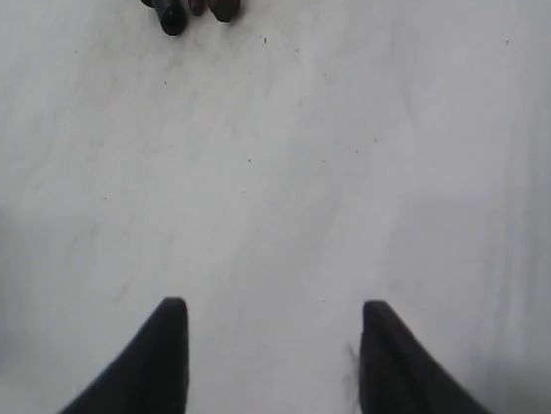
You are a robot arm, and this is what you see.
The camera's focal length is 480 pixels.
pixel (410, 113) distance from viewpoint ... 18.9 cm
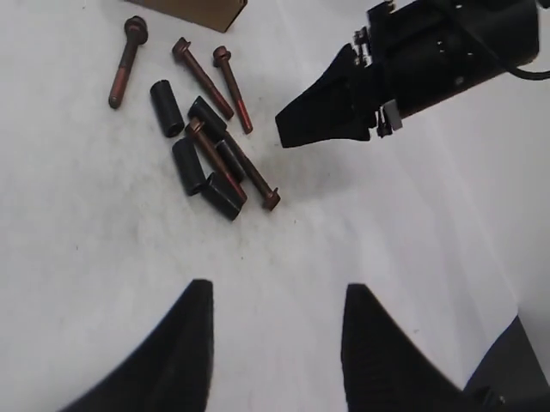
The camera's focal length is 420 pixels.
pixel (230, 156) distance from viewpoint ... 31.0 cm
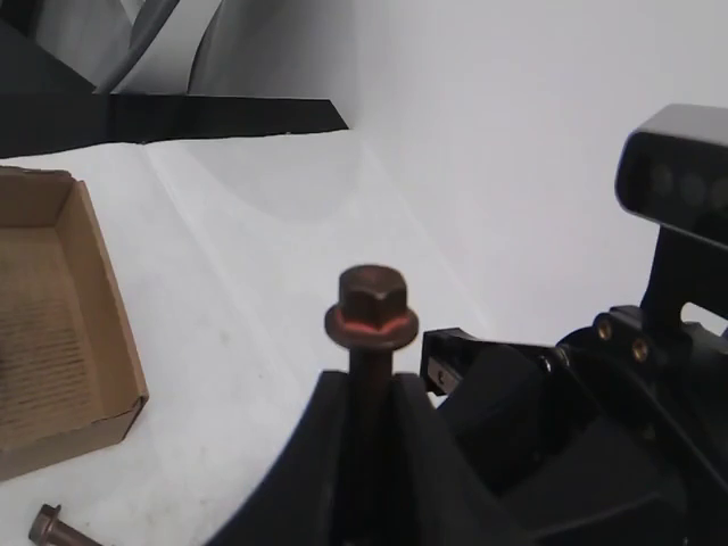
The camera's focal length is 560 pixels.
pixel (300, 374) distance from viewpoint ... 39.5 cm
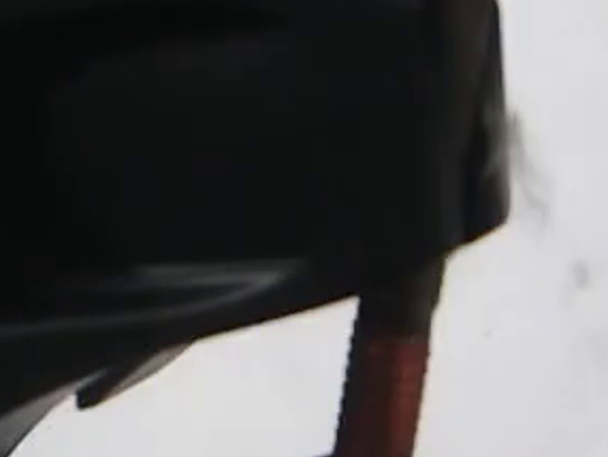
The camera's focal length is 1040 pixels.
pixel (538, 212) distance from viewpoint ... 53.9 cm
